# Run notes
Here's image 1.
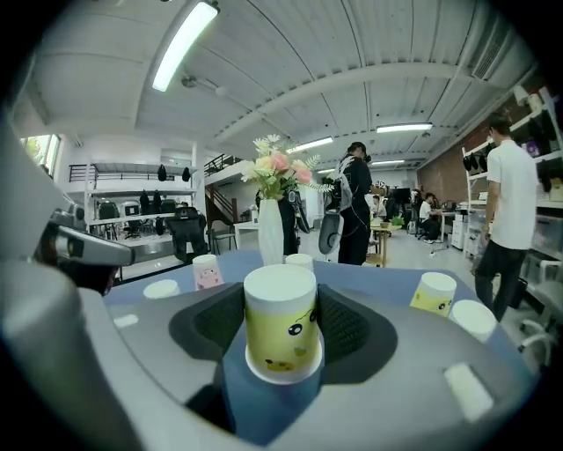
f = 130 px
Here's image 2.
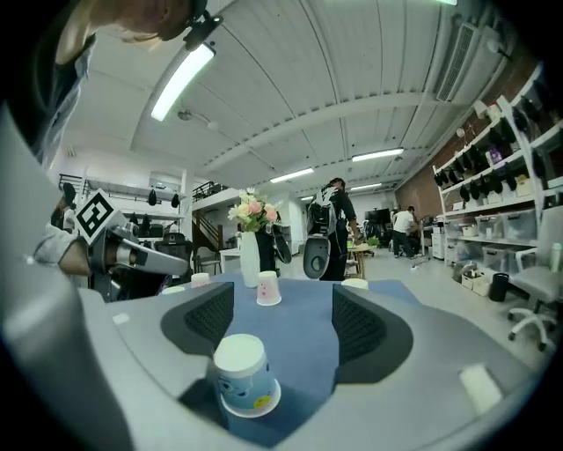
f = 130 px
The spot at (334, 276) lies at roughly 1.35 meters from the camera.
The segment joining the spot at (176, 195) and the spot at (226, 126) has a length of 1.56 meters.
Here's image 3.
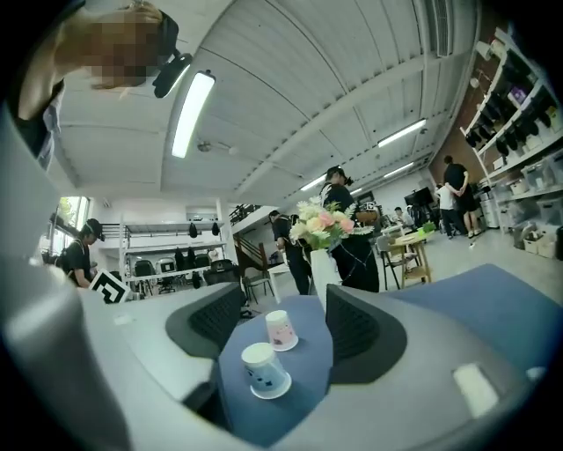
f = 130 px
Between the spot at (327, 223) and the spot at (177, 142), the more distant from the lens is the spot at (177, 142).
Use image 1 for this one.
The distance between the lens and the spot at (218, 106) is 1.84 meters.
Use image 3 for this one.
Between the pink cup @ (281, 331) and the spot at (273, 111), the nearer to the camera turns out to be the pink cup @ (281, 331).
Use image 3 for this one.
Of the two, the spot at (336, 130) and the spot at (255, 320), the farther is the spot at (336, 130).
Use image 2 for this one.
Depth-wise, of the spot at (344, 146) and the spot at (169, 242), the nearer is the spot at (169, 242).
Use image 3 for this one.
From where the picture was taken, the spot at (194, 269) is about 1.94 meters away.
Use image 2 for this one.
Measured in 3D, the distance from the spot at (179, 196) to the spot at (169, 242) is 1.21 meters.
